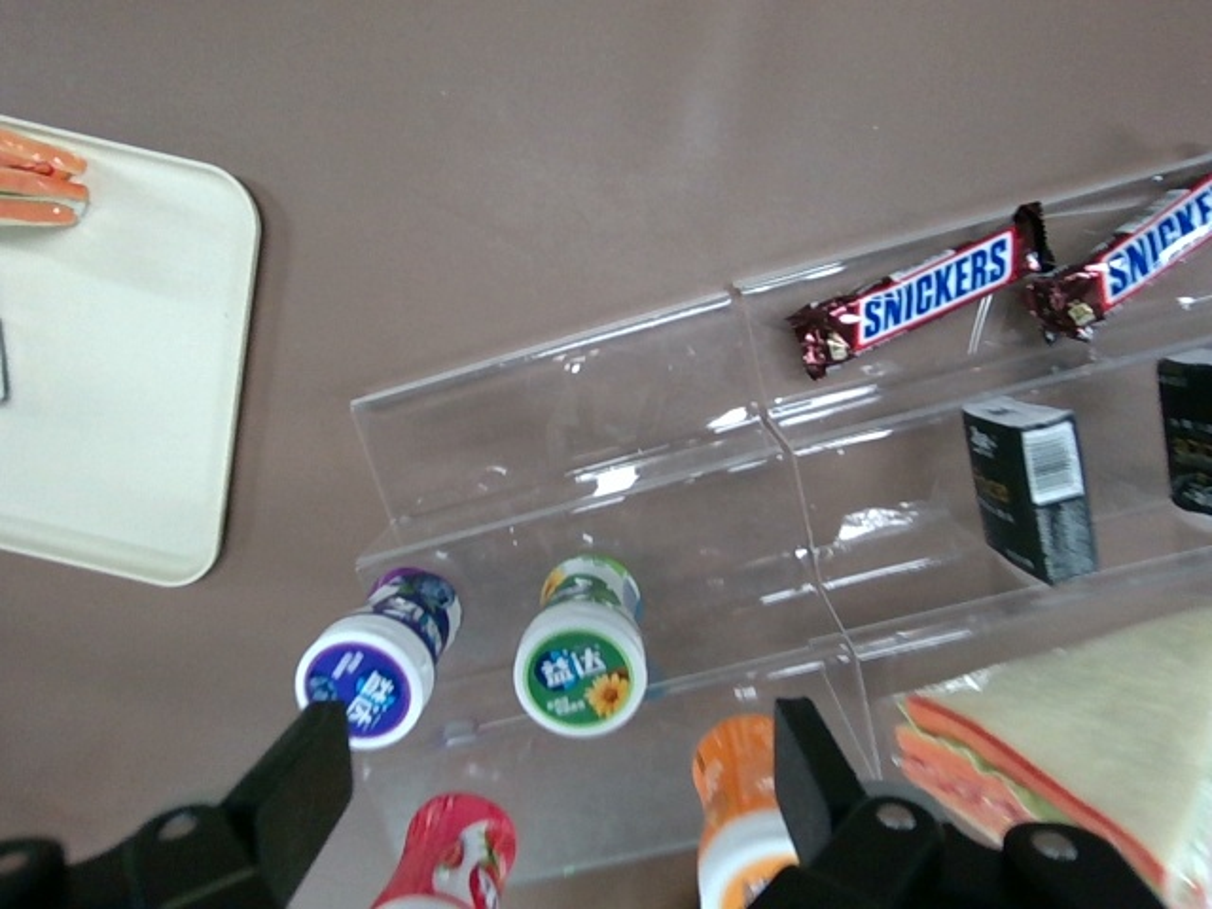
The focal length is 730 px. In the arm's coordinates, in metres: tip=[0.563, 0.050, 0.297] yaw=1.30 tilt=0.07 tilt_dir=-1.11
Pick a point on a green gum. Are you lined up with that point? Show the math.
Green gum: pixel (582, 661)
Going straight down, the gripper lands at: (627, 454)
Offset right in the image ≈ -0.013 m
Offset up in the image ≈ -0.057 m
Image right, in the arm's axes = (cos(yaw), sin(yaw)) = (cos(1.30), sin(1.30)) = (0.267, 0.964)
Image up, in the arm's axes = (-sin(yaw), cos(yaw)) = (-0.964, 0.267)
Move = offset right × image right + offset up × image up = -0.013 × (0.267, 0.964) + (-0.057) × (-0.964, 0.267) = (0.051, -0.028) m
Target = tip + move = (0.563, 0.050) + (0.051, -0.028) = (0.614, 0.022) m
Distance to move = √(0.051² + (-0.028)²) = 0.058 m
Lined up (within 0.02 m)? 0.058 ≥ 0.02, so no
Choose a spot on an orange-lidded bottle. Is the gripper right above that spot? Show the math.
Orange-lidded bottle: pixel (743, 803)
Going straight down, the gripper lands at: (627, 454)
Offset right in the image ≈ 0.049 m
Offset up in the image ≈ -0.095 m
Image right, in the arm's axes = (cos(yaw), sin(yaw)) = (cos(1.30), sin(1.30)) = (0.267, 0.964)
Image up, in the arm's axes = (-sin(yaw), cos(yaw)) = (-0.964, 0.267)
Move = offset right × image right + offset up × image up = 0.049 × (0.267, 0.964) + (-0.095) × (-0.964, 0.267) = (0.105, 0.022) m
Target = tip + move = (0.563, 0.050) + (0.105, 0.022) = (0.668, 0.072) m
Distance to move = √(0.105² + 0.022²) = 0.107 m
Lined up (within 0.02 m)? 0.107 ≥ 0.02, so no
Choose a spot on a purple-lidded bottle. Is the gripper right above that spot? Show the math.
Purple-lidded bottle: pixel (375, 665)
Going straight down, the gripper lands at: (627, 454)
Offset right in the image ≈ -0.099 m
Offset up in the image ≈ -0.058 m
Image right, in the arm's axes = (cos(yaw), sin(yaw)) = (cos(1.30), sin(1.30)) = (0.267, 0.964)
Image up, in the arm's axes = (-sin(yaw), cos(yaw)) = (-0.964, 0.267)
Move = offset right × image right + offset up × image up = -0.099 × (0.267, 0.964) + (-0.058) × (-0.964, 0.267) = (0.029, -0.111) m
Target = tip + move = (0.563, 0.050) + (0.029, -0.111) = (0.592, -0.061) m
Distance to move = √(0.029² + (-0.111)²) = 0.115 m
Lined up (within 0.02 m)? 0.115 ≥ 0.02, so no
